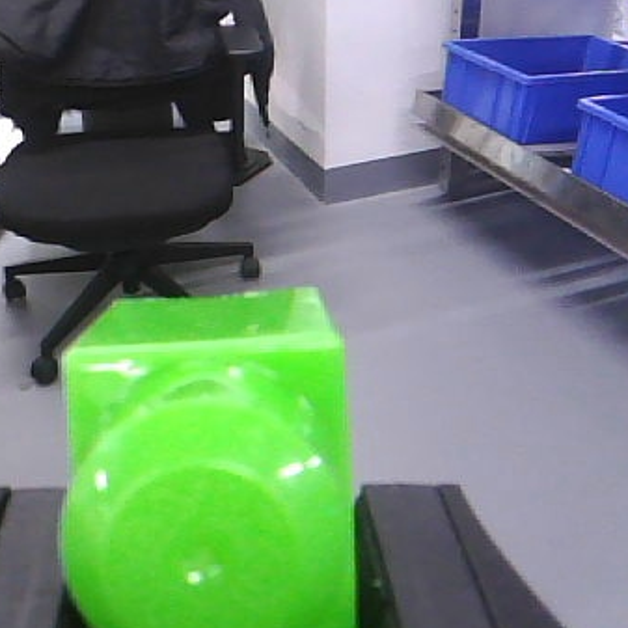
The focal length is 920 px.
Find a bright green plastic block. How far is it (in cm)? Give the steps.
Position in the image: (205, 541)
Edges: (61, 537), (350, 529)
Size in the image = √((350 − 61)² + (537 − 529)²) = 289 px
True size ≈ 2.8 cm
Distance = focal length × true size ÷ size in the image = 920 × 2.8 ÷ 289 = 8.9 cm
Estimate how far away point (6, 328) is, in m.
2.215
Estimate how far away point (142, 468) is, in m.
0.087
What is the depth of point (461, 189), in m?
2.656
